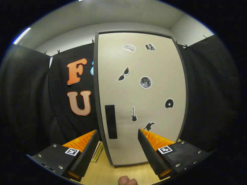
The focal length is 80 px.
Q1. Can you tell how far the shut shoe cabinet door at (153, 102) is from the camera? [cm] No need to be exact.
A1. 27 centimetres

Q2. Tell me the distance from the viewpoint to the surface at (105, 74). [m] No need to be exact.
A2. 0.26 metres

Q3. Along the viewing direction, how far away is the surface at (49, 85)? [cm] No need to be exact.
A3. 75 centimetres

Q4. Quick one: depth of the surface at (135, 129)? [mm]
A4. 269 millimetres

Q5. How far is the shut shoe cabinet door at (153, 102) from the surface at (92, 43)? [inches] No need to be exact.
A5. 40 inches

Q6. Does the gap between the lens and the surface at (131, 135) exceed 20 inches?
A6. No

